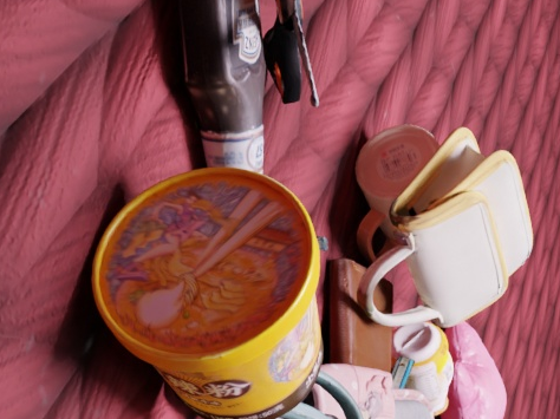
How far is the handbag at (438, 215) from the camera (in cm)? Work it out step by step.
Endpoints: (506, 151), (390, 326)
True span ≈ 18.2 cm
Apparent span = √((506 − 390)² + (326 − 151)²) = 210 px
Focal length ≈ 1080 px
Depth = focal length × true span / apparent span = 1080 × 18.2 / 210 = 93.6 cm
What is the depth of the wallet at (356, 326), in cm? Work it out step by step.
Endpoints: (353, 260), (353, 365)
True span ≈ 9.3 cm
Apparent span = 365 − 260 = 105 px
Depth = focal length × true span / apparent span = 1080 × 9.3 / 105 = 95.7 cm
